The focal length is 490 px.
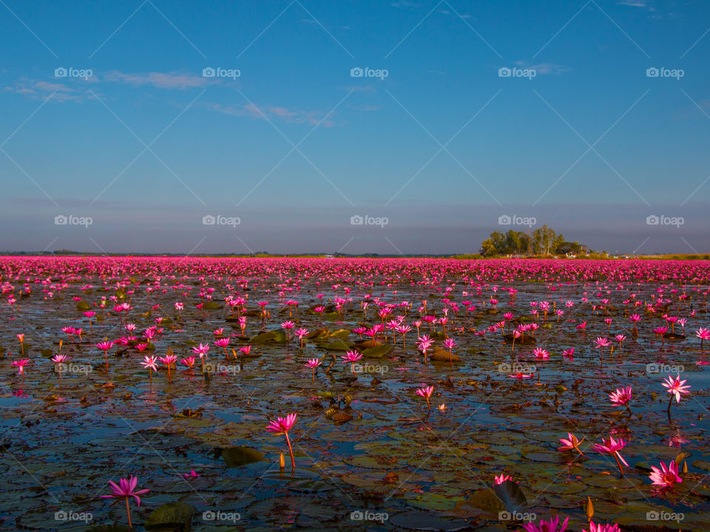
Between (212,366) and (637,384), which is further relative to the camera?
(212,366)

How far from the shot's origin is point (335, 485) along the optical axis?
3.05 m

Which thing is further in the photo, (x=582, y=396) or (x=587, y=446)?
(x=582, y=396)

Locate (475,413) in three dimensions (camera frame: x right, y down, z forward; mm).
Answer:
(1098, 1348, 4469)

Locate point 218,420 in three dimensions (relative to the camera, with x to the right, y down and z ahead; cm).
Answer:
(-119, 135, 428)

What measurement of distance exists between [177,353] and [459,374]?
4.05m

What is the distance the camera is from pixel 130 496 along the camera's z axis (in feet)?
8.32

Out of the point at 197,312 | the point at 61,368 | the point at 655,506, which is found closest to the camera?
the point at 655,506

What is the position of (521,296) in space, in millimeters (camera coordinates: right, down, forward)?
(5667, 1043, 16625)

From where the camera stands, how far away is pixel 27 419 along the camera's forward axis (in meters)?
4.25

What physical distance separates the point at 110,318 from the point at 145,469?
29.4 feet

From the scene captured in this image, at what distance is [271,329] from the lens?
31.7 feet

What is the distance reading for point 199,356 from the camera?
265 inches

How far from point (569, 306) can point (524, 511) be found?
9.69 meters

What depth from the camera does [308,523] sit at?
8.54ft

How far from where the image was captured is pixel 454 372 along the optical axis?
6.09 m

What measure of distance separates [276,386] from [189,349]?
2.56 meters

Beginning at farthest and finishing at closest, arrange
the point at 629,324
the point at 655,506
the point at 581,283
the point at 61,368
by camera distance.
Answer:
the point at 581,283 > the point at 629,324 > the point at 61,368 > the point at 655,506

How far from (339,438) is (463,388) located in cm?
197

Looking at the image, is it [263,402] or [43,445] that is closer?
[43,445]

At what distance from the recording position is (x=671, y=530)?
250cm

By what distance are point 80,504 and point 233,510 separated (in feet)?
2.88

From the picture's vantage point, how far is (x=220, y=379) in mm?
5793
